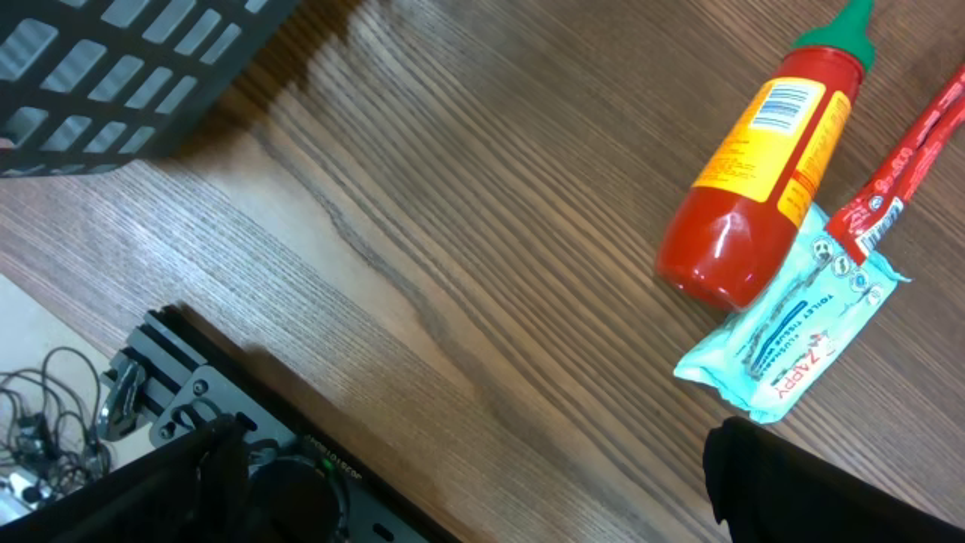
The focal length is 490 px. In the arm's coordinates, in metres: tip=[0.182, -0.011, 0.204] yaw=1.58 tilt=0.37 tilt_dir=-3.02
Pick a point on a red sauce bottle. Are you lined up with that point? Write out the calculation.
Red sauce bottle: pixel (735, 225)
Spot straight below the gripper: (495, 294)
Offset right in the picture ≈ 0.121 m
Offset up in the picture ≈ 0.045 m
Picture right, in the arm's axes = (cos(yaw), sin(yaw)) = (cos(1.58), sin(1.58)) = (-0.009, 1.000)
Picture up, in the arm's axes = (-sin(yaw), cos(yaw)) = (-1.000, -0.009)
Move = offset right * picture right + offset up * picture up = 0.121 * (-0.009, 1.000) + 0.045 * (-1.000, -0.009) = (-0.046, 0.121) m
Target = tip + move = (0.182, -0.011) + (-0.046, 0.121) = (0.136, 0.110) m
Length of the move = sqrt((-0.046)^2 + 0.121^2) = 0.129 m
Lined up (within 0.02 m)? 0.129 >= 0.02, so no
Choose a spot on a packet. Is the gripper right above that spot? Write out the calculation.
Packet: pixel (762, 356)
Spot straight below the gripper: (495, 294)
Offset right in the picture ≈ 0.156 m
Offset up in the picture ≈ -0.029 m
Picture right, in the arm's axes = (cos(yaw), sin(yaw)) = (cos(1.58), sin(1.58)) = (-0.009, 1.000)
Picture up, in the arm's axes = (-sin(yaw), cos(yaw)) = (-1.000, -0.009)
Move = offset right * picture right + offset up * picture up = 0.156 * (-0.009, 1.000) + (-0.029) * (-1.000, -0.009) = (0.028, 0.156) m
Target = tip + move = (0.182, -0.011) + (0.028, 0.156) = (0.210, 0.145) m
Length of the move = sqrt(0.028^2 + 0.156^2) = 0.158 m
Lined up (within 0.02 m)? 0.158 >= 0.02, so no
